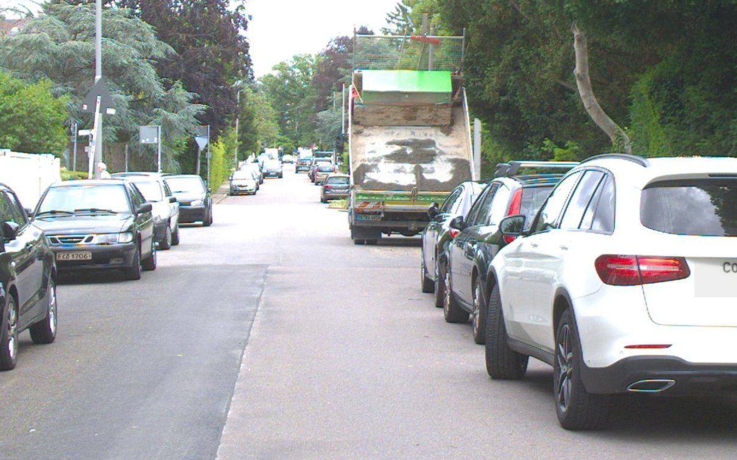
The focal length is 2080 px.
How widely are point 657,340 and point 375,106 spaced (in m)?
32.1

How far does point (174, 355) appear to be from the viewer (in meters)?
17.1

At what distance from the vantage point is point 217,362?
16.5m

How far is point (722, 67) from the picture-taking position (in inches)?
1133

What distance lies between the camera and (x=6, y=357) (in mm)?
15778

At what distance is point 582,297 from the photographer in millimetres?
12184

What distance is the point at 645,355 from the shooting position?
1160 centimetres

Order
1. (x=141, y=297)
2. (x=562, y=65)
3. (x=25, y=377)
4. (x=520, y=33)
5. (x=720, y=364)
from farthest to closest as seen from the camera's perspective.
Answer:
(x=520, y=33) > (x=562, y=65) > (x=141, y=297) > (x=25, y=377) > (x=720, y=364)

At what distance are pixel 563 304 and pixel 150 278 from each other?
16.6m

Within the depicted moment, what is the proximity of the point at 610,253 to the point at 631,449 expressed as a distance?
112 centimetres

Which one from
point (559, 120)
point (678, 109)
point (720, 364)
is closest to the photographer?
point (720, 364)

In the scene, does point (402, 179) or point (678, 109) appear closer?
point (678, 109)

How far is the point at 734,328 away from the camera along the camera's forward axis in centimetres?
1157

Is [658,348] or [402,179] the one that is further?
[402,179]

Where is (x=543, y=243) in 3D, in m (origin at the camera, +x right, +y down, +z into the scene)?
(1.21, 0.09, 14.44)

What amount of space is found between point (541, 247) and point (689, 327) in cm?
272

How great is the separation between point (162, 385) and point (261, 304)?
335 inches

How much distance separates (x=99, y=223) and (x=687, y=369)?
57.8 ft

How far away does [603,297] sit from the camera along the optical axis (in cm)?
1190

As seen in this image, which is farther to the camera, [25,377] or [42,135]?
[42,135]

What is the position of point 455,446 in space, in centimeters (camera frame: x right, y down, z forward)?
(49, 121, 1174)

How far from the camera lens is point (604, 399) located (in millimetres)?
11913

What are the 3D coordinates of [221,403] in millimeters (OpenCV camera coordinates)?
(-959, 1127, 13561)
